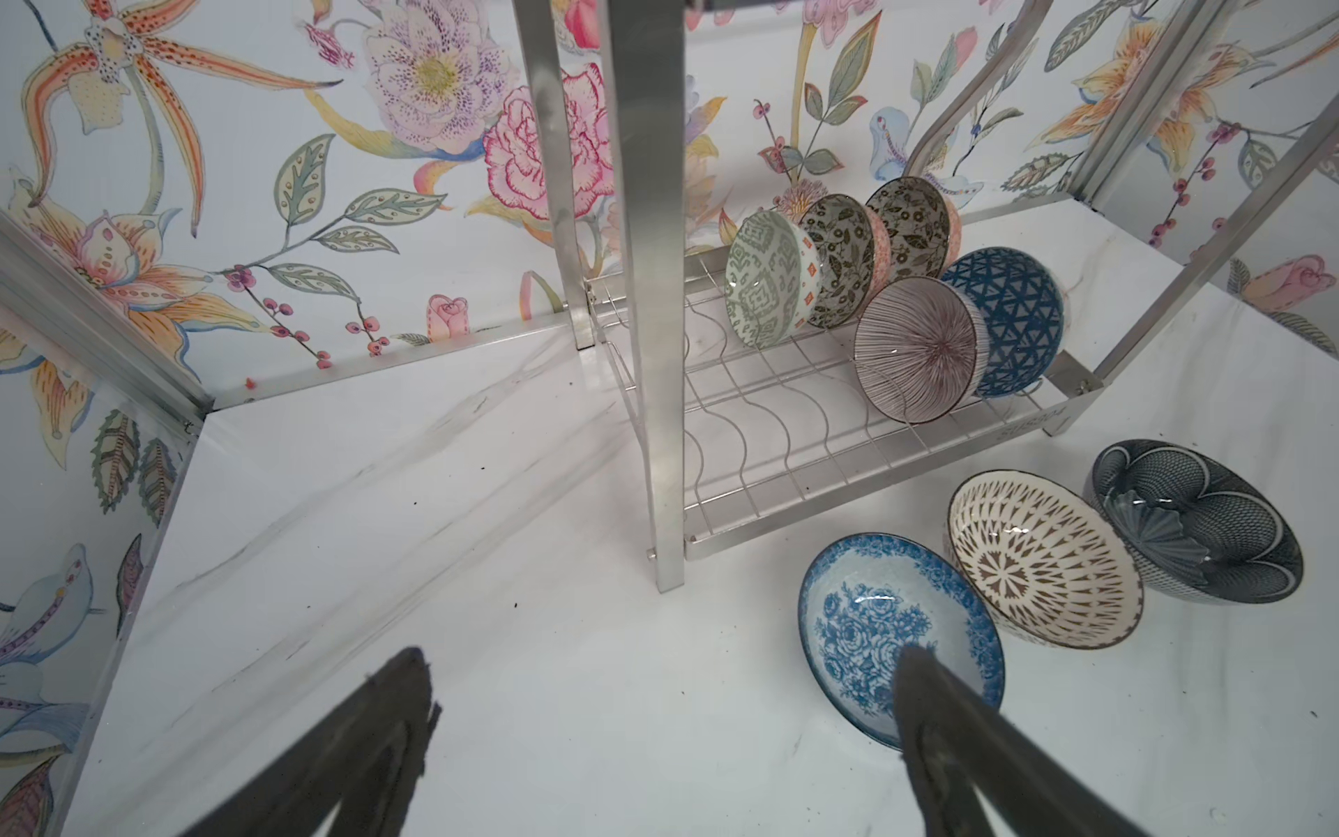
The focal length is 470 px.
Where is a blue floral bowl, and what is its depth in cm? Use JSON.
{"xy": [886, 597], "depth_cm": 33.5}
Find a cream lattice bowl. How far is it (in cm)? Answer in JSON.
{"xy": [1043, 559], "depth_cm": 34.6}
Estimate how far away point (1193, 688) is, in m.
0.312
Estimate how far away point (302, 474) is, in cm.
43.1
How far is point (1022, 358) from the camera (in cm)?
37.1
